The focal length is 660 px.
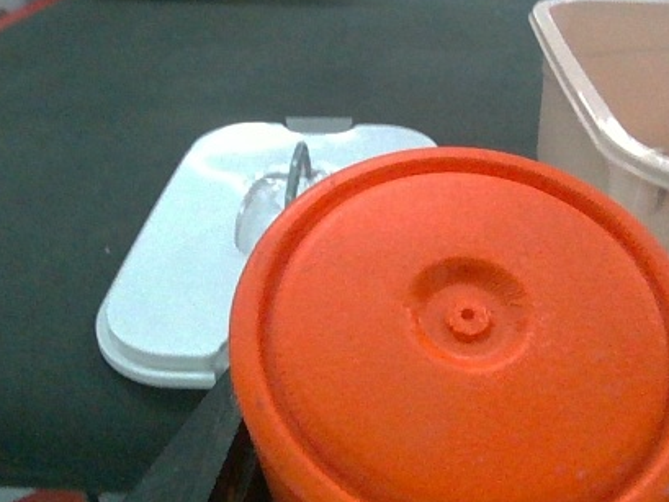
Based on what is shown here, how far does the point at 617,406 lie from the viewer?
0.202 ft

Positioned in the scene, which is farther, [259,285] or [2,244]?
[2,244]

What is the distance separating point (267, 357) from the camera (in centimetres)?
6.5

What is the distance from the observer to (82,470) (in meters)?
0.384

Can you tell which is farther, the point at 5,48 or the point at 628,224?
the point at 5,48

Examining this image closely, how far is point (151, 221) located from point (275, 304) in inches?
18.29

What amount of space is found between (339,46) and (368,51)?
0.045 m

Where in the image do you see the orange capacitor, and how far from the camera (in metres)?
(470, 357), 0.064 metres

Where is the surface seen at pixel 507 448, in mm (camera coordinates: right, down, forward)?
(16, 18, 61)

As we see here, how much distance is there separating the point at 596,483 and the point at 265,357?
0.107ft

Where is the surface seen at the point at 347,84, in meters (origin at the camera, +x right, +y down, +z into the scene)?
(0.016, -0.205, 0.800)

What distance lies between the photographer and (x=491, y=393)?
6.2 centimetres

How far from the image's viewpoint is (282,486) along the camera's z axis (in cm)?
6.3

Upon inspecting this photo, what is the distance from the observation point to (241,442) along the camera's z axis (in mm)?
71

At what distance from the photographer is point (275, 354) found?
0.212 feet

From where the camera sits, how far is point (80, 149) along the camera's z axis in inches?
25.55

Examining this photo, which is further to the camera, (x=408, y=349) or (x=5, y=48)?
(x=5, y=48)

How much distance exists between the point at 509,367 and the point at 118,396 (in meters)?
0.364
